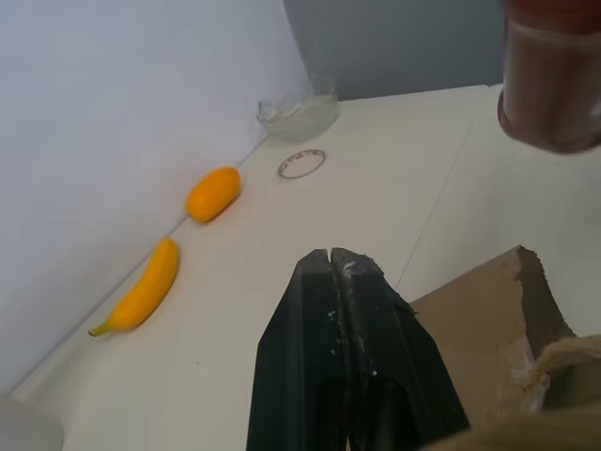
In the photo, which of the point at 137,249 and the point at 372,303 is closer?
the point at 372,303

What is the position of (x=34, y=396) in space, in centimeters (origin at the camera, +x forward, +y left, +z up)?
(45.8, 33.3, -21.1)

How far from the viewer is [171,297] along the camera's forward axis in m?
0.503

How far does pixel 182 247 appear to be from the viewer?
0.593 meters

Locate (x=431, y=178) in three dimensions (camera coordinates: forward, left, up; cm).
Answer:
(48.3, -16.4, 6.0)

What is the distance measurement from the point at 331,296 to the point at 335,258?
0.017 meters

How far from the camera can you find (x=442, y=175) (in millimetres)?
481

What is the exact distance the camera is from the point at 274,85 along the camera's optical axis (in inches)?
31.90

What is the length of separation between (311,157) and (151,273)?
32.5cm

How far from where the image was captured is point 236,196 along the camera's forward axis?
0.649 metres

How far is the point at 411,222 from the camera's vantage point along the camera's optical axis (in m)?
0.435

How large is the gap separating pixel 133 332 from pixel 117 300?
95mm

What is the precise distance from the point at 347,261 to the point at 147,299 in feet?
1.529

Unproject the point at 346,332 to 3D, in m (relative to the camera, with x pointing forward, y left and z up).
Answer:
(0.064, -0.007, -0.018)

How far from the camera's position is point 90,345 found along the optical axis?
0.490 metres

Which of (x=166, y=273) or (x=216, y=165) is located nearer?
(x=166, y=273)

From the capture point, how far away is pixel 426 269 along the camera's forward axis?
0.373 metres

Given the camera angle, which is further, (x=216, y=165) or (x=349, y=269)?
(x=216, y=165)

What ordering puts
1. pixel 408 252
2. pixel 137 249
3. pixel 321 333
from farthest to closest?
1. pixel 137 249
2. pixel 408 252
3. pixel 321 333

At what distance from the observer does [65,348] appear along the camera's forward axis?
507mm

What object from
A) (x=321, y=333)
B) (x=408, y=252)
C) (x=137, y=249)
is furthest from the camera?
(x=137, y=249)

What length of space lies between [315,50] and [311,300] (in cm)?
87.7
